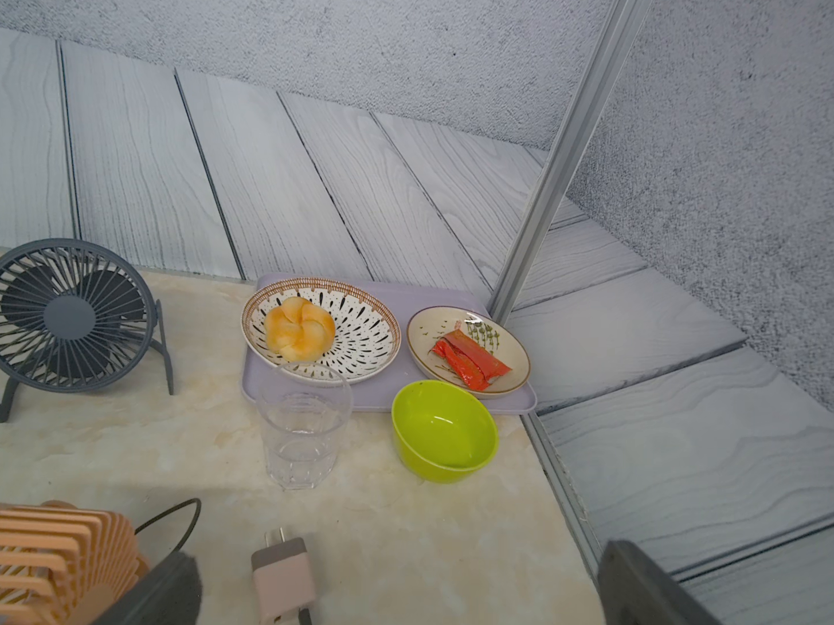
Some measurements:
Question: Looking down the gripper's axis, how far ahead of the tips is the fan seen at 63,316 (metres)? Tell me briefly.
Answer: Close to 0.240 m.

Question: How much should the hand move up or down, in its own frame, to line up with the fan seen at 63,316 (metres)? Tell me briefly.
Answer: Move the gripper 0.044 m down.

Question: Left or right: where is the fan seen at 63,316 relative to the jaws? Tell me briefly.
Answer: Left, I think.

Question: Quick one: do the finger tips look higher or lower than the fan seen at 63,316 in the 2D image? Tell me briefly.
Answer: The finger tips are lower in the 2D image.

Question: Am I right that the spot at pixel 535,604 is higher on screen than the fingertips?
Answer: No.

